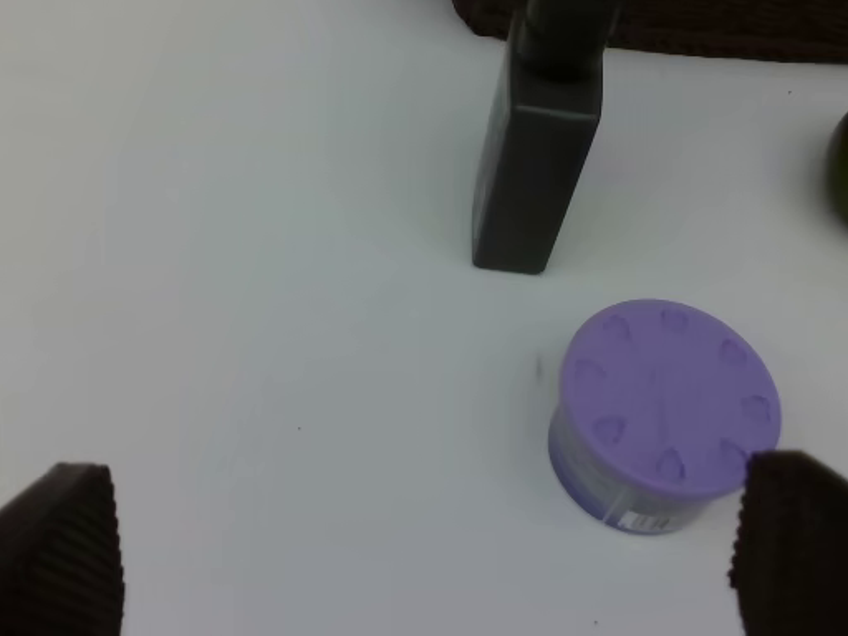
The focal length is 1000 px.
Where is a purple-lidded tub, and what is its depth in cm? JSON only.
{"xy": [668, 396], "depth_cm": 35.0}
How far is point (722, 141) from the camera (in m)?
0.502
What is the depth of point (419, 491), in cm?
37.9
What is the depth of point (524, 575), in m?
0.363
